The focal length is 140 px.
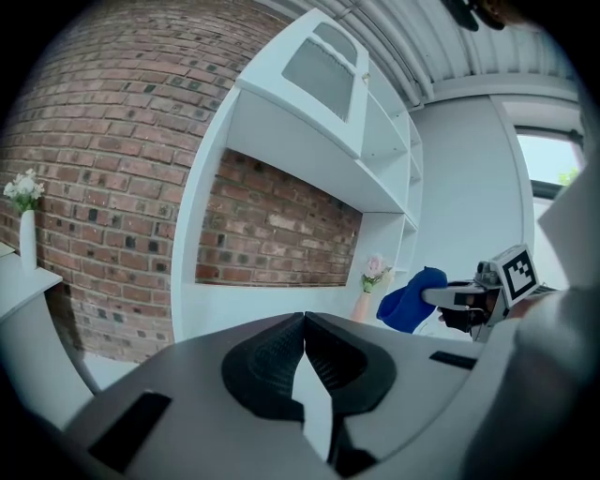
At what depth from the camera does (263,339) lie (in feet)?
0.225

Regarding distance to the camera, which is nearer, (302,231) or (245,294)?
(245,294)

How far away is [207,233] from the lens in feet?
1.385

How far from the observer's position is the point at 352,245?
0.857 metres

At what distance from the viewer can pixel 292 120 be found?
0.225 meters

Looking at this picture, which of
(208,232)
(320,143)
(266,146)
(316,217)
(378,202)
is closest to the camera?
(320,143)

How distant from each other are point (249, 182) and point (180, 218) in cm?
37.1

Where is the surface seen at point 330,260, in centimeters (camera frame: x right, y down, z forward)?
(14.9, 10.7, 76.4)

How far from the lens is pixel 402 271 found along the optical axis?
64.9 centimetres

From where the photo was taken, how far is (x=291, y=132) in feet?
0.864

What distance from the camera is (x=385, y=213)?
24.54 inches

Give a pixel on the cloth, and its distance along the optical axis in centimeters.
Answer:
[412, 301], 19.8 centimeters

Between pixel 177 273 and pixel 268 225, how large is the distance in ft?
1.316

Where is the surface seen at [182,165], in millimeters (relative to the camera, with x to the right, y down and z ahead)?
(-385, -240, 339)

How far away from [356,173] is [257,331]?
1.400 ft

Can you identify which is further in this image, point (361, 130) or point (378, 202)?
point (378, 202)

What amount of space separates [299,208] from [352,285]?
478 millimetres

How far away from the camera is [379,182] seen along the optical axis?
1.271 feet
